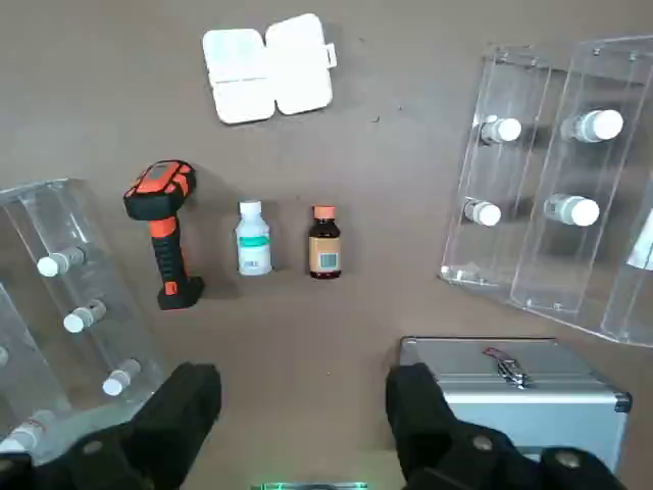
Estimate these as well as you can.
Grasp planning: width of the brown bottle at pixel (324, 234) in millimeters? around 40 millimeters
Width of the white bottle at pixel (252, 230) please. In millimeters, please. around 42 millimeters
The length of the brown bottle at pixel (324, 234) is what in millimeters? around 97 millimeters
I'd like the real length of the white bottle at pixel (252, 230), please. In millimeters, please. around 100 millimeters
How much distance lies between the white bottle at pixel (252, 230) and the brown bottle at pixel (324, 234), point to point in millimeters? around 97 millimeters
